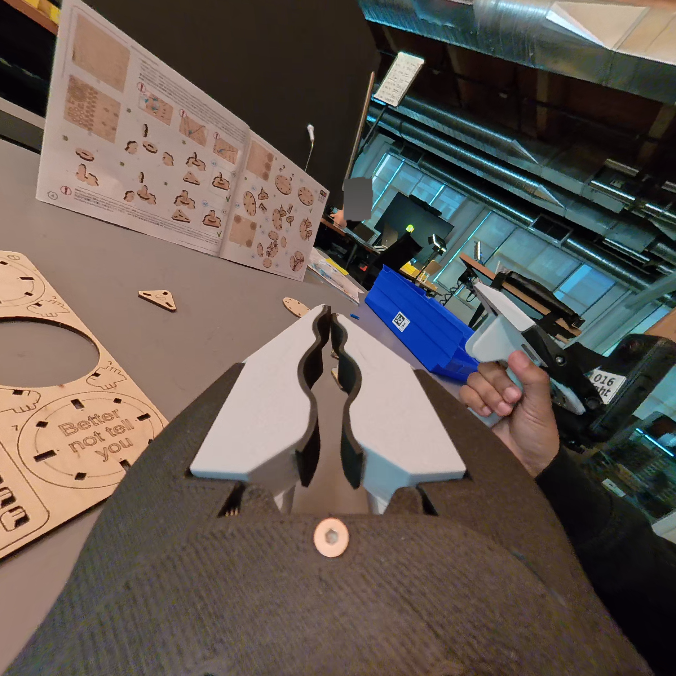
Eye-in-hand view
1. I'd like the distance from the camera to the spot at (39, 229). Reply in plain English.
Measured from the camera, the spot at (39, 229) is 23.1 cm away.
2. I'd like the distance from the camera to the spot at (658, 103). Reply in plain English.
Measured from the camera, the spot at (658, 103) is 270.6 cm away.
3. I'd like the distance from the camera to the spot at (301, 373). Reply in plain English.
Measured from the camera, the spot at (301, 373) is 9.2 cm away.
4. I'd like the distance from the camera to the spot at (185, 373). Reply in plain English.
Measured from the camera, the spot at (185, 373) is 20.2 cm away.
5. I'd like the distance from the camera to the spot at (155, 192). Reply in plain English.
Measured from the camera, the spot at (155, 192) is 32.6 cm away.
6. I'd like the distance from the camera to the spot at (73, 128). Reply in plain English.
Measured from the camera, the spot at (73, 128) is 26.6 cm away.
